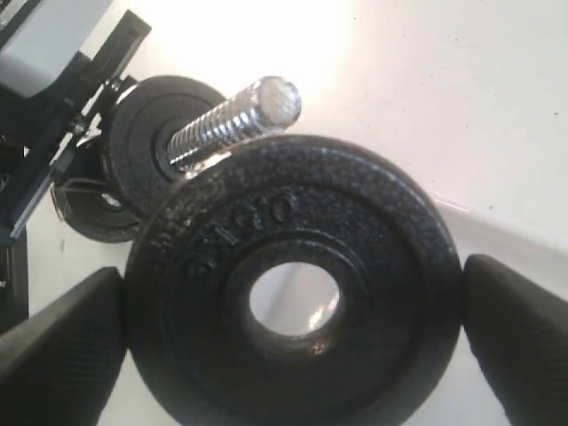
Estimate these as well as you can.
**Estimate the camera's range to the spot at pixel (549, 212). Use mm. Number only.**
206

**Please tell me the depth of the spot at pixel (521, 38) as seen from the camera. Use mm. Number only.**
252

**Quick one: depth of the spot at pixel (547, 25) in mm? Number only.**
246

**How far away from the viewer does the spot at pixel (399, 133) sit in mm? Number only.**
275

